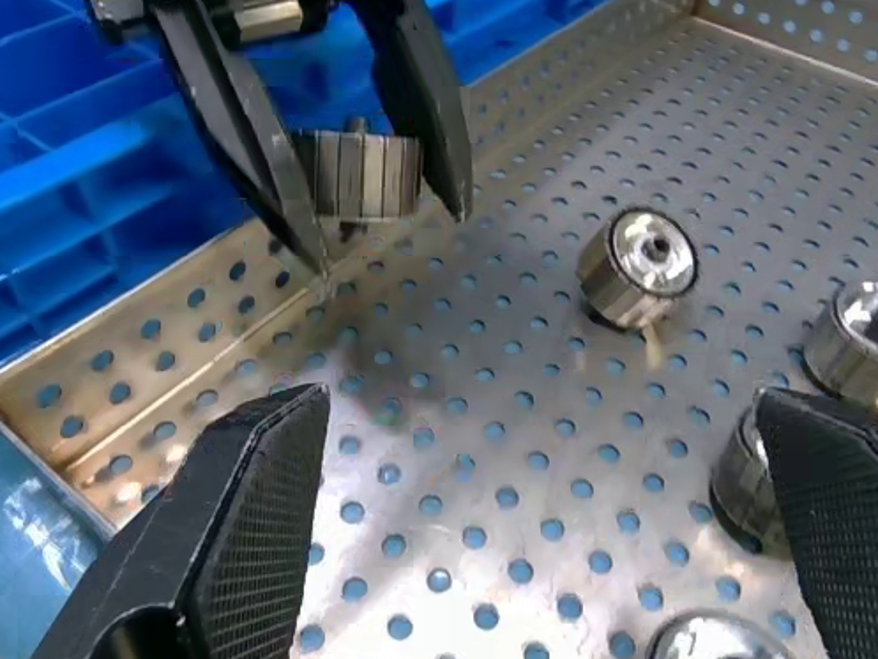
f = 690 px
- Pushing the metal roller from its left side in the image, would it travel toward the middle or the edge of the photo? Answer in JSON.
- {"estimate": "the edge"}
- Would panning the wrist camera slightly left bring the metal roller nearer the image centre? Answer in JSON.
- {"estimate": "no"}
